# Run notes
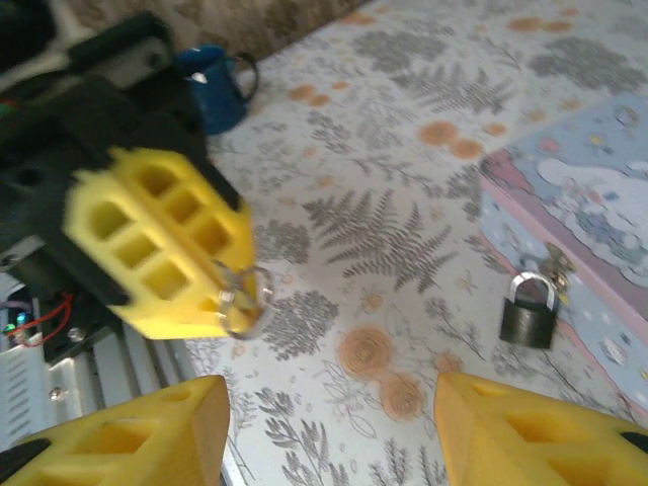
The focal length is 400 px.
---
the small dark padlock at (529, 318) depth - 25 cm.
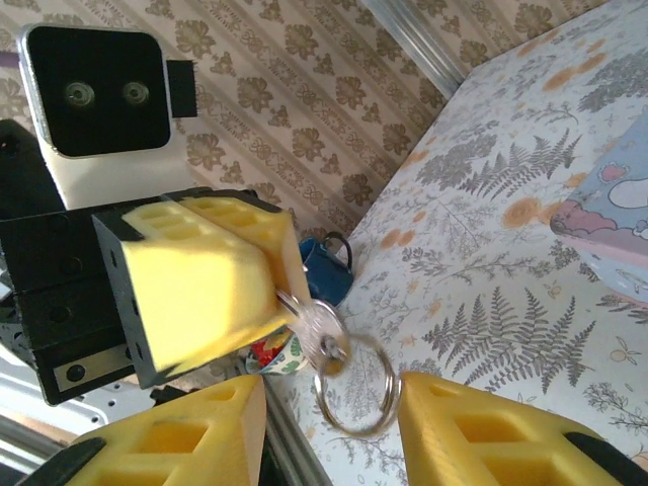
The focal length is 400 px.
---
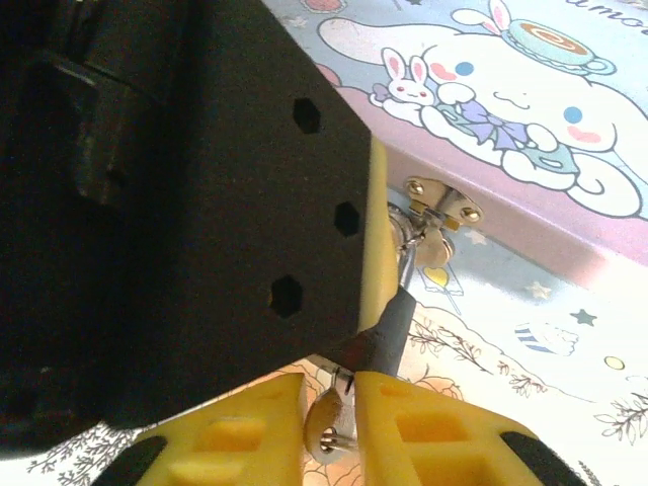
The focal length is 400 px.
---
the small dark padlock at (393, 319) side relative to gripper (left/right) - Right.
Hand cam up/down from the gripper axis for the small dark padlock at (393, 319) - Up.
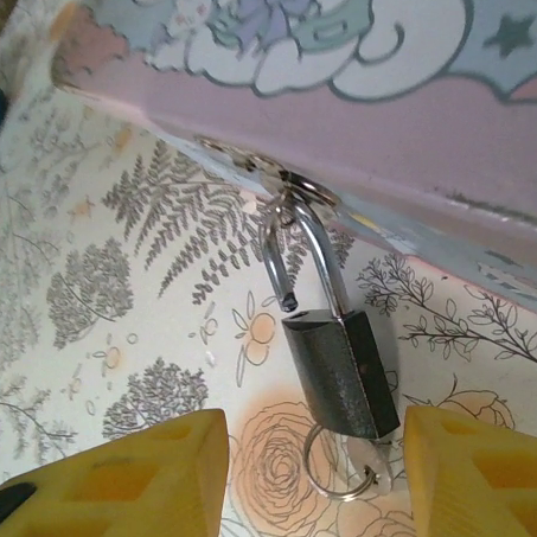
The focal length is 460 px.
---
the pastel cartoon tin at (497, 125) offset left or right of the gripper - Right: 2 cm.
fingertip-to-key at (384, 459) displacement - Right: 2 cm; down: 3 cm; forward: 2 cm.
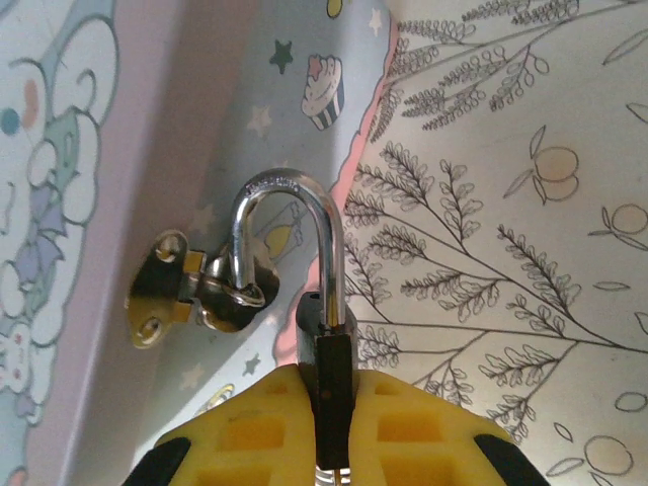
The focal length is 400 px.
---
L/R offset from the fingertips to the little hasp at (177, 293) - Left: 3 cm.
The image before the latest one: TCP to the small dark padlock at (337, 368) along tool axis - 2 cm.
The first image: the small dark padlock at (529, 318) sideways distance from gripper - Right: 13 cm.
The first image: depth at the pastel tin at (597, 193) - 23 cm.
